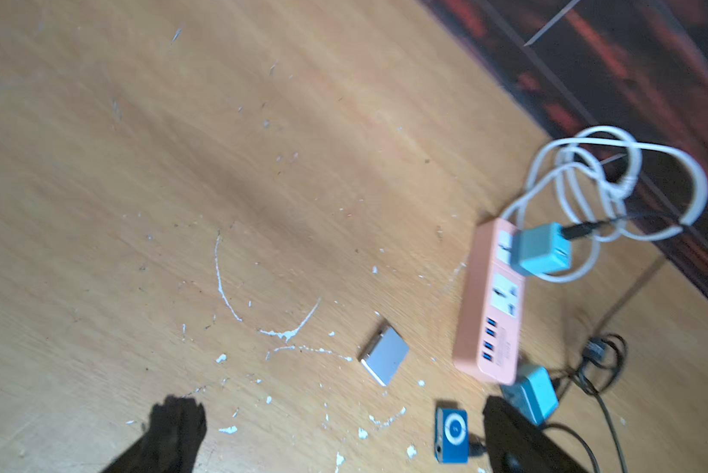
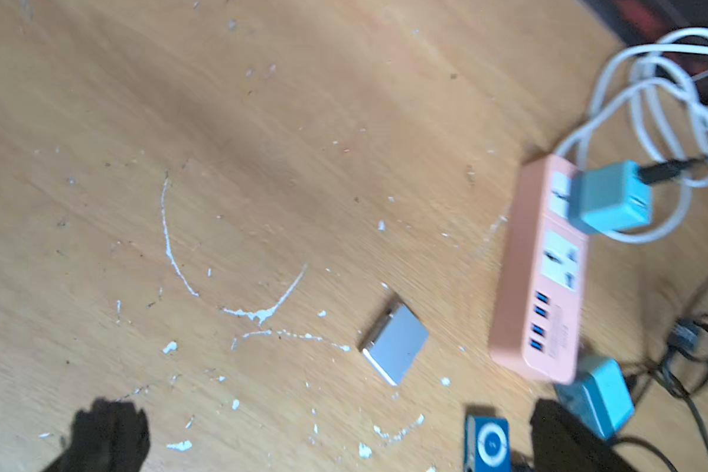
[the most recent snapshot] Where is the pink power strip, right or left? right
